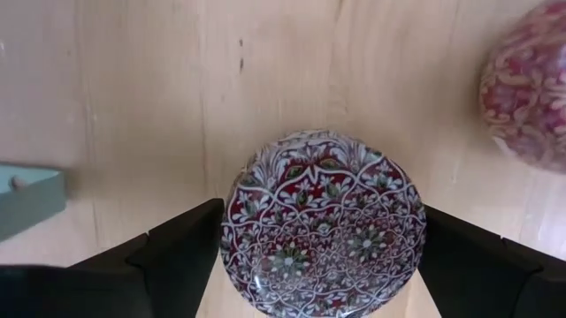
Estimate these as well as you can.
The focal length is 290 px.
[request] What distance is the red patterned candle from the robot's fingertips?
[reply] Around 2.4 cm
